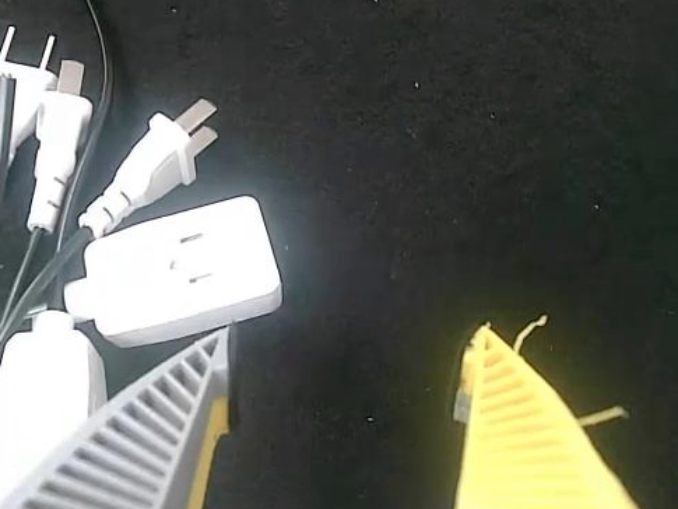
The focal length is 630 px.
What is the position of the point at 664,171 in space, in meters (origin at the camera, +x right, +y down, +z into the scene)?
(0.113, -0.029, 0.231)

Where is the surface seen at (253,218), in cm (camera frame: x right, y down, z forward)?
(-2.4, -1.0, 17.6)

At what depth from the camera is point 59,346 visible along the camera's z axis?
5.93 inches

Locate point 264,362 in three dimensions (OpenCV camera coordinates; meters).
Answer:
(-0.021, 0.031, 0.182)

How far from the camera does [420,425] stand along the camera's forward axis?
0.181m

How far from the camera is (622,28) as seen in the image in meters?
0.257

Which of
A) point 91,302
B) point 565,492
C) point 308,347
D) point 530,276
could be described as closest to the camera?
point 565,492

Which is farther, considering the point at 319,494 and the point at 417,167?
the point at 417,167

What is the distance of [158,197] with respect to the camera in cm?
18.8

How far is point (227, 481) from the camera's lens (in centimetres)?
16.8

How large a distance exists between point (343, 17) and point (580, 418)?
6.32 inches

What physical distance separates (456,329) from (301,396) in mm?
52

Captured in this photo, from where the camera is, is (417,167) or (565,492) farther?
(417,167)

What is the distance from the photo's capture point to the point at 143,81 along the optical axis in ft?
0.704

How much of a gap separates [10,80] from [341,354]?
125 millimetres

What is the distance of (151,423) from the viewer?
0.099 meters

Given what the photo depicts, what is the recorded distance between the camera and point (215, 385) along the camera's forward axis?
0.113 meters

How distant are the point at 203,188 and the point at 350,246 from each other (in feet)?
0.166

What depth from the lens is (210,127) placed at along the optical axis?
0.693 feet

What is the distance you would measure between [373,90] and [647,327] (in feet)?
0.388

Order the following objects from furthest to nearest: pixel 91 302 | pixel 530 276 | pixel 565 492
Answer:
pixel 530 276, pixel 91 302, pixel 565 492

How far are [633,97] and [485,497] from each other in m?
0.201

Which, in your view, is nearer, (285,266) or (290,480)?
(290,480)
